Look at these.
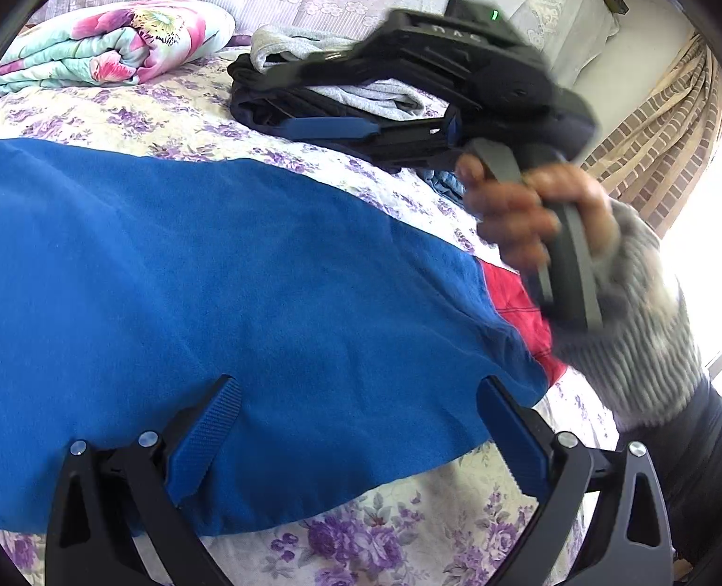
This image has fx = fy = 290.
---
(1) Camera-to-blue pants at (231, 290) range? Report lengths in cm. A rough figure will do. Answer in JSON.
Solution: {"value_cm": 12}
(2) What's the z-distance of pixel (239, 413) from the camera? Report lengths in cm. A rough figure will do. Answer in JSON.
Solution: {"value_cm": 10}
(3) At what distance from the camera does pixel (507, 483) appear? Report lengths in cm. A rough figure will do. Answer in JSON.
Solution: {"value_cm": 13}
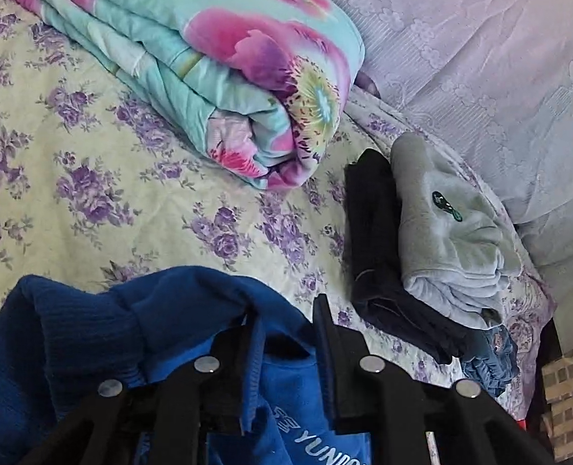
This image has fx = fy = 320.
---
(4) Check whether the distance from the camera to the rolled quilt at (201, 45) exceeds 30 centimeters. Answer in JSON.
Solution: {"value": false}
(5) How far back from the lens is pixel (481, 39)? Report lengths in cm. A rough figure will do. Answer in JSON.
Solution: {"value_cm": 44}
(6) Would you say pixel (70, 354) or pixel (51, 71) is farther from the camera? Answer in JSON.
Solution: {"value": "pixel (51, 71)"}
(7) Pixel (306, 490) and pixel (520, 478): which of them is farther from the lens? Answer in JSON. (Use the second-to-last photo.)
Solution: {"value": "pixel (306, 490)"}
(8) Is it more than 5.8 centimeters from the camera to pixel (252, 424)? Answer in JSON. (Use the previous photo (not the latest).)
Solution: {"value": true}
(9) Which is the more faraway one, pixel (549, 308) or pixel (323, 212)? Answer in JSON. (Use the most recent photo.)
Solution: {"value": "pixel (549, 308)"}
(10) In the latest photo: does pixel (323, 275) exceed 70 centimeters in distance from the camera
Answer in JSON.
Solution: {"value": false}
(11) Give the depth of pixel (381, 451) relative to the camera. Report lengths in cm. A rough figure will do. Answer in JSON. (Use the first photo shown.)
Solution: {"value_cm": 11}
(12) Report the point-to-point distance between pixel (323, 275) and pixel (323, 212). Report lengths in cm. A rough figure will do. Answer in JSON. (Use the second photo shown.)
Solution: {"value_cm": 9}
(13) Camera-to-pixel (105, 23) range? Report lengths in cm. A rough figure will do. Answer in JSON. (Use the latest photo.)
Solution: {"value_cm": 21}
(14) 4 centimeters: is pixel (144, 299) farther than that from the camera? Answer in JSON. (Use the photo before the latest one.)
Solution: {"value": true}
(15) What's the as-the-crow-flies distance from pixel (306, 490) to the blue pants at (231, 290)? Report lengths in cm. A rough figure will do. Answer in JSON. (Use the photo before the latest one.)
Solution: {"value_cm": 9}
